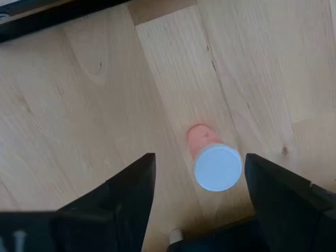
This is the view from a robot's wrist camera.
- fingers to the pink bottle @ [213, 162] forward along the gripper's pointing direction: 1.4 cm
